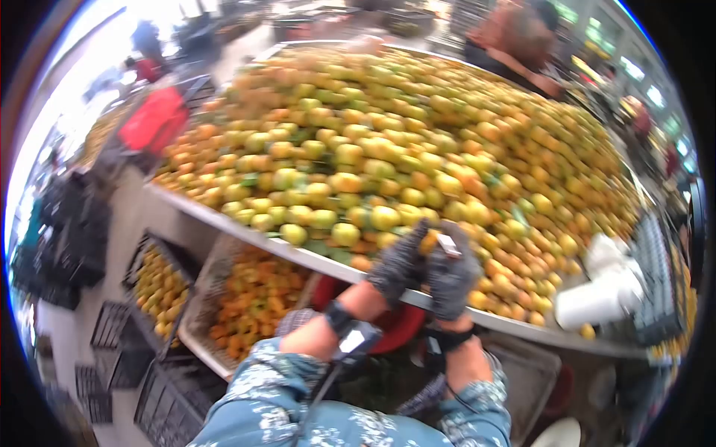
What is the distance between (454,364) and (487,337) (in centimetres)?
31.0

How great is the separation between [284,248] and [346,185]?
0.577ft

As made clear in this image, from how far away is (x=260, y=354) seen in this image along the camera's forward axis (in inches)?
11.36

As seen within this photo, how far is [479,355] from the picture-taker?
285 mm

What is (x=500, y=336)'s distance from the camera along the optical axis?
19.49 inches

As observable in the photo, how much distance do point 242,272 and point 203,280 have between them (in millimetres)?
142

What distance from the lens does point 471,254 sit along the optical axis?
0.285 m

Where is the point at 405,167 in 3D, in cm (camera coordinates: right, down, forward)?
(10.5, -15.1, 46.9)

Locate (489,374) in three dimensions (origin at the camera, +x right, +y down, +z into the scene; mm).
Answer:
(213, 220, 273)

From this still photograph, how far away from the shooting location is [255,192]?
49.4 cm

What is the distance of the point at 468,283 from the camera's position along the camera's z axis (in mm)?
283

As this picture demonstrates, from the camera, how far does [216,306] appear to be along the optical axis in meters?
0.708

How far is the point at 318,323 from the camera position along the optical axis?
0.310m

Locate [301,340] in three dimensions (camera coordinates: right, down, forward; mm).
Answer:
(-77, 145, 294)

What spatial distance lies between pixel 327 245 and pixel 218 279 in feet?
1.507

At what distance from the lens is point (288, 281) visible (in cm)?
68.9

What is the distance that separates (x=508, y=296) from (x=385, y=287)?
309mm
